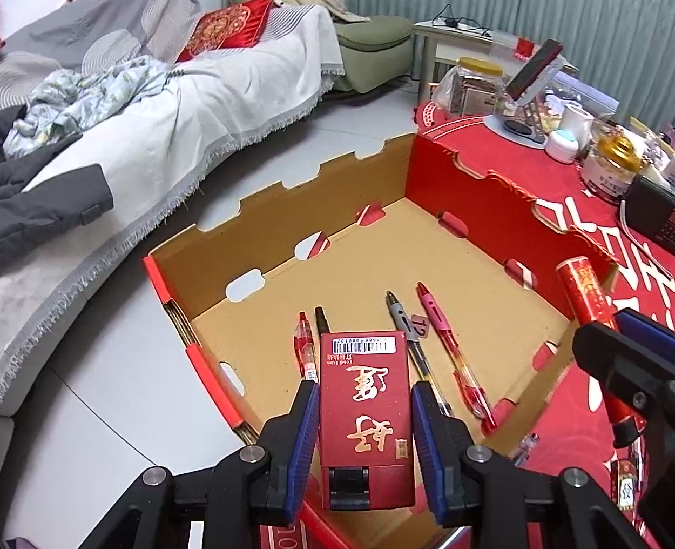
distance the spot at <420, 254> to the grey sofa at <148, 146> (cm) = 72.2
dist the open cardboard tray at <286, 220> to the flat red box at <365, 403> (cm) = 21.1
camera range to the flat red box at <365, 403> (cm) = 11.1
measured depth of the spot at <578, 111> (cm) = 46.1
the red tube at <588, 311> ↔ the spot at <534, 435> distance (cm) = 15.6
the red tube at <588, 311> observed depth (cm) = 9.6
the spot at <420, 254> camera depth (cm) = 32.6
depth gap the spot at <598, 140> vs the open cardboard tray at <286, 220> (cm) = 11.5
